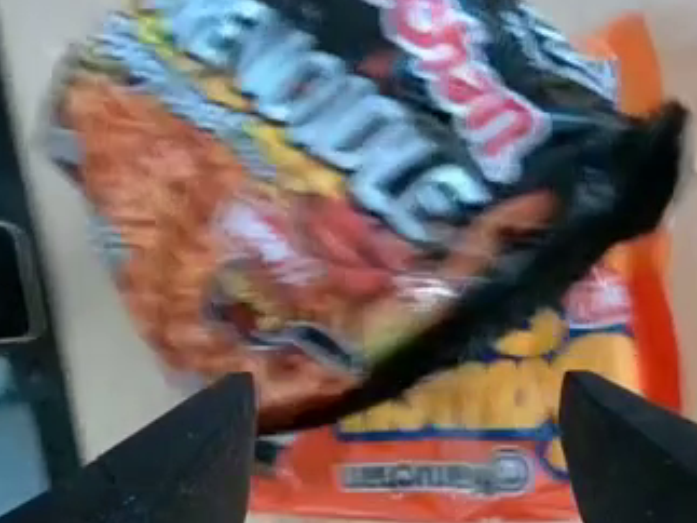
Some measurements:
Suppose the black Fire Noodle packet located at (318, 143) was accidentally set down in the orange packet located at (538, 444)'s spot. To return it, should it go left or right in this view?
Left.
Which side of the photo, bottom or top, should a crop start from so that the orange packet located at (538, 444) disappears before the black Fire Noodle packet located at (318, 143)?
Bottom.
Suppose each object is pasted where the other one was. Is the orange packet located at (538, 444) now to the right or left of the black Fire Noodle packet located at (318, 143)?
Left.
